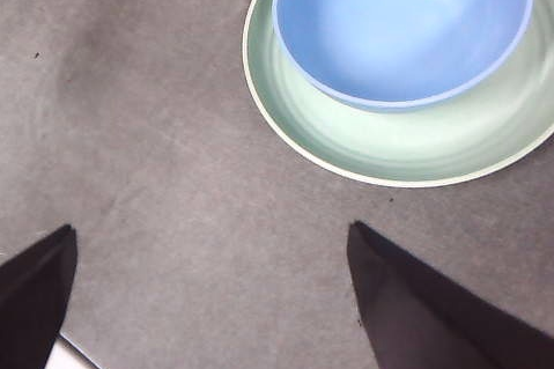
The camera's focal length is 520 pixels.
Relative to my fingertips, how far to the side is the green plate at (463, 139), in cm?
Probably 14.7 cm to the right.

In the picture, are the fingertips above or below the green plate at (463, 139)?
The fingertips appear below the green plate at (463, 139) in the picture.

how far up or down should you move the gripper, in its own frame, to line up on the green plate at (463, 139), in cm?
It's 5.2 cm down in the gripper's frame.

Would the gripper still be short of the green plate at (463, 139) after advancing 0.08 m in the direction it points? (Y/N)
Y.

